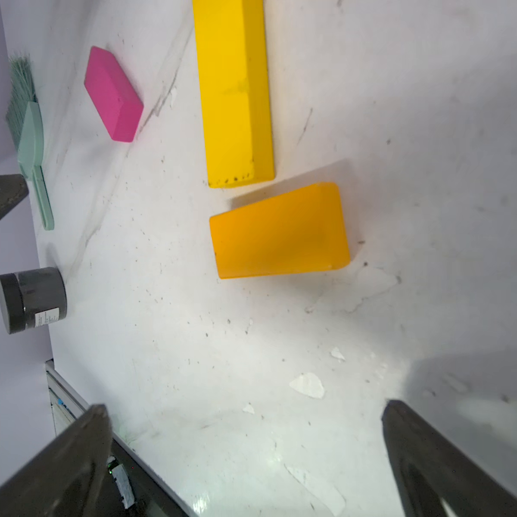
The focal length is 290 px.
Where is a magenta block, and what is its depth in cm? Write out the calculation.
Position in the image: (118, 104)
Edges: (90, 50), (134, 135)
Size in the image = √((134 - 90)² + (135 - 50)²) = 96 px
True size ≈ 6.5 cm
Depth = focal length × true size / size in the image = 290 × 6.5 / 96 = 19.6 cm
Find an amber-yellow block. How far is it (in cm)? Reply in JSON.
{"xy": [227, 20], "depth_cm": 11.8}
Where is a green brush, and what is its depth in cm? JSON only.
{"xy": [23, 117], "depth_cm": 38.1}
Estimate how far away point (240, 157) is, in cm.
12.3
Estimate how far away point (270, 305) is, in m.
0.141
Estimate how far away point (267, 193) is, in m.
0.133
